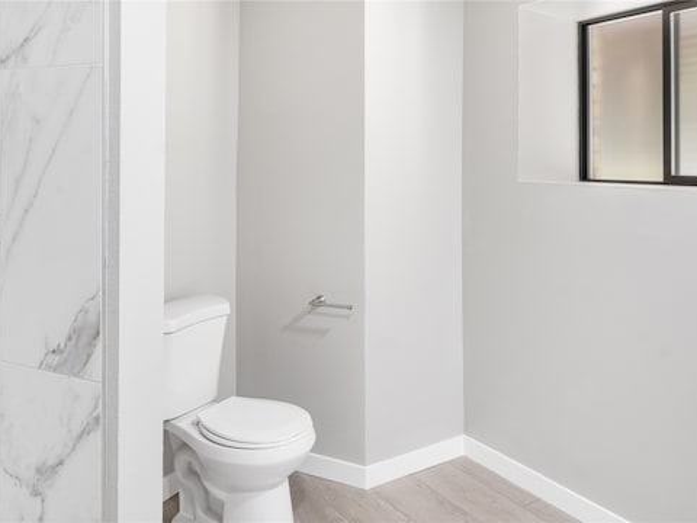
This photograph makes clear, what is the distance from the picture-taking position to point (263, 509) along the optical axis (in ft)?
8.25

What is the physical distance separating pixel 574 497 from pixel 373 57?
189 cm

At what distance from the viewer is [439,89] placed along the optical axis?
3.13 metres

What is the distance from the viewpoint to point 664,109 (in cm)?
260

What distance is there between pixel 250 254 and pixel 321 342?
544mm

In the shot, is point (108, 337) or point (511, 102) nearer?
point (108, 337)

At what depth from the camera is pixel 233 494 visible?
2.54 metres

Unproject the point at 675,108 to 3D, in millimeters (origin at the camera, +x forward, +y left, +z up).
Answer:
(2588, -1216, 570)

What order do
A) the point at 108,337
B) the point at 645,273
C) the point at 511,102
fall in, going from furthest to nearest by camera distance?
the point at 511,102 → the point at 645,273 → the point at 108,337

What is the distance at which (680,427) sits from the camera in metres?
2.27

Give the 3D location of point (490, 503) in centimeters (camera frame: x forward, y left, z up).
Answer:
(283, -57, -97)

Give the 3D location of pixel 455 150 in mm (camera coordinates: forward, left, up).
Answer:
(3206, -482, 502)

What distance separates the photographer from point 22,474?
1261 mm

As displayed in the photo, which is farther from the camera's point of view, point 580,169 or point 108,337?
point 580,169

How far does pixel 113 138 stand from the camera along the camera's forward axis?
1130 mm

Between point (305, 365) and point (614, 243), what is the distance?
1417 millimetres

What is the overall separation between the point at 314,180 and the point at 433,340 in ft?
2.89

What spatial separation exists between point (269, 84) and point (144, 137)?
2118 millimetres

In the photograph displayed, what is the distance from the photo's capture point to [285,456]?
95.1 inches

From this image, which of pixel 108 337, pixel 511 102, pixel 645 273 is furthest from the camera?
pixel 511 102

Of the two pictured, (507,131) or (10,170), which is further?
(507,131)

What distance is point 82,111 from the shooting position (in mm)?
1141

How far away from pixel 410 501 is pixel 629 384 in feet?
3.29
